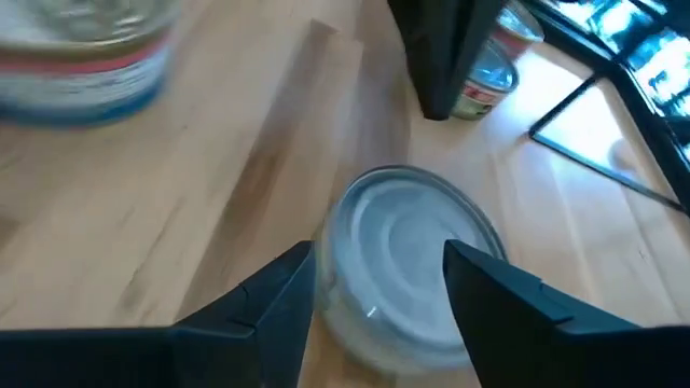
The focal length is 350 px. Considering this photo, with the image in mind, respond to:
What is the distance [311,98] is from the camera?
210 millimetres

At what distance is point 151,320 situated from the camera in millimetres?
117

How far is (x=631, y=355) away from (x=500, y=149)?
24.7cm

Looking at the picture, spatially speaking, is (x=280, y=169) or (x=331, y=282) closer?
(x=331, y=282)

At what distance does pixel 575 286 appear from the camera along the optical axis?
22.0cm

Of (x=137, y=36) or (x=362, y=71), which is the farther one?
(x=362, y=71)

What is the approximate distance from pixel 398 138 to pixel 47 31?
0.563 feet

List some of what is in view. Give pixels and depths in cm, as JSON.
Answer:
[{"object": "can", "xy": [404, 253], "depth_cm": 13.9}]

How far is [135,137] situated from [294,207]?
2.95 inches

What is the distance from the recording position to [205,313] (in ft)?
0.21

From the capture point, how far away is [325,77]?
22.6 centimetres

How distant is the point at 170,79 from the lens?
0.17 meters

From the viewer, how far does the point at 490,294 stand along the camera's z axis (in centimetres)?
7.8

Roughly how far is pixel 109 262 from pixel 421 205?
0.399ft

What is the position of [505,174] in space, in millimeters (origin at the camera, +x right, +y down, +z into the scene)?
(112, -15, 254)

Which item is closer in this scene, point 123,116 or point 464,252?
point 464,252

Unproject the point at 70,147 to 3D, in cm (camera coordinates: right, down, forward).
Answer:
(-11.1, -1.9, 13.6)

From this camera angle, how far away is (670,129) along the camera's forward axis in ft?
1.35
